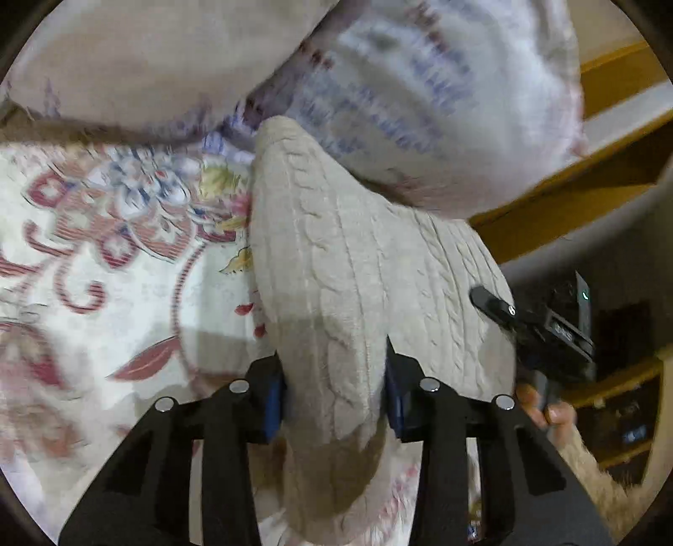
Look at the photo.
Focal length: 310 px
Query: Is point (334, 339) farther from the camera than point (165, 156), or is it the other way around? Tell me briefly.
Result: The farther one is point (165, 156).
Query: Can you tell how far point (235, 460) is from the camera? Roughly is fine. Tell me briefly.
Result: Depth: 5 centimeters.
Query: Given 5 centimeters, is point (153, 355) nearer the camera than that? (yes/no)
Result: no
